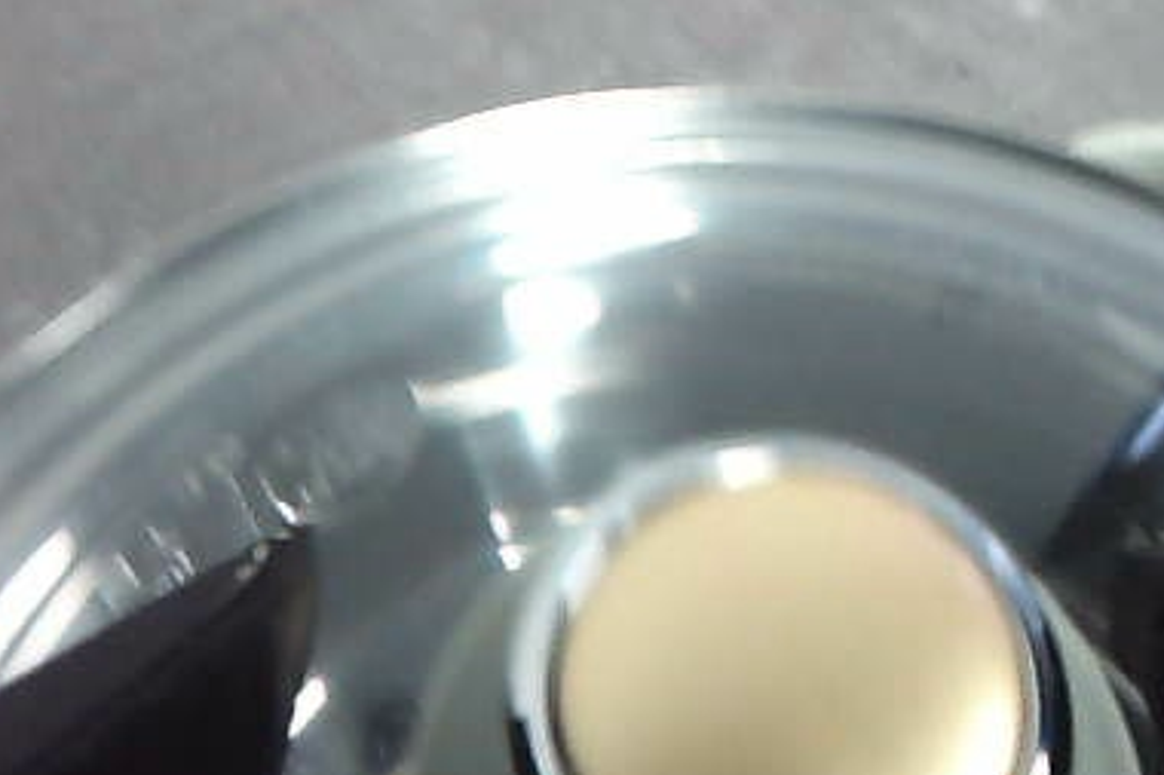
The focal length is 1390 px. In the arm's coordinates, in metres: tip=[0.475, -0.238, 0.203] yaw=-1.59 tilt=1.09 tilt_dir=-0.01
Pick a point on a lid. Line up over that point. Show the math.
Lid: at (415, 359)
Going straight down, the gripper lands at: (720, 564)
Gap right in the picture ≈ -0.050 m
Gap up in the picture ≈ 0.072 m
Picture right, in the arm's axes = (cos(yaw), sin(yaw)) = (cos(-1.59), sin(-1.59)) = (-0.019, -1.000)
Picture up, in the arm's axes = (-sin(yaw), cos(yaw)) = (1.000, -0.019)
Move = gap right × picture right + gap up × picture up = -0.050 × (-0.019, -1.000) + 0.072 × (1.000, -0.019) = (0.073, 0.049) m
Goal = tip + move = (0.475, -0.238) + (0.073, 0.049) = (0.548, -0.189) m
Distance to move = √(0.073² + 0.049²) = 0.088 m
Lined up before the move (within 0.02 m)? 0.088 ≥ 0.02, so no
